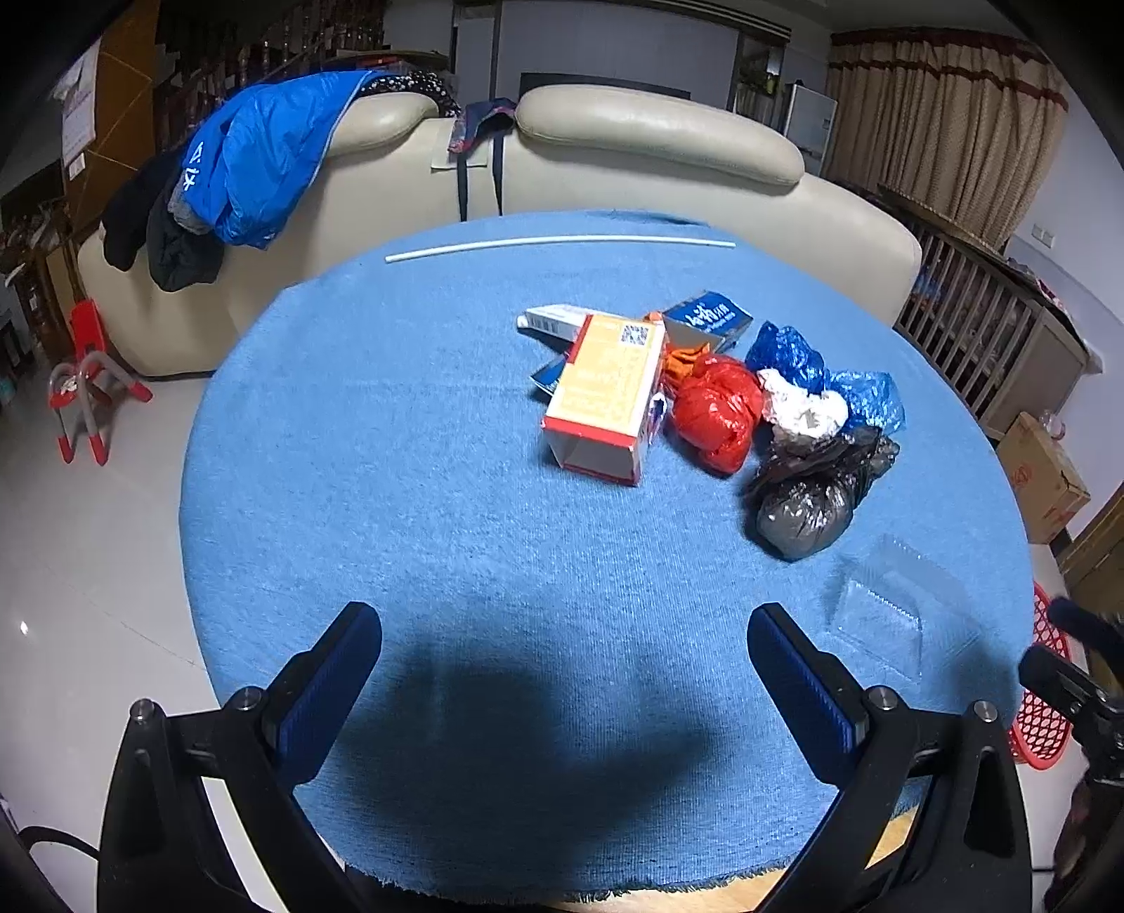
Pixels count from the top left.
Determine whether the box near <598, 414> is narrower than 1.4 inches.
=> Nope
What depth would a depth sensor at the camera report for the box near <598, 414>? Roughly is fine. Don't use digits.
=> Eight inches
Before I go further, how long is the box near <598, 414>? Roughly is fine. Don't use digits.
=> Four inches
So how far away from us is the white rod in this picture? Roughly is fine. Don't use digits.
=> Twenty-one inches
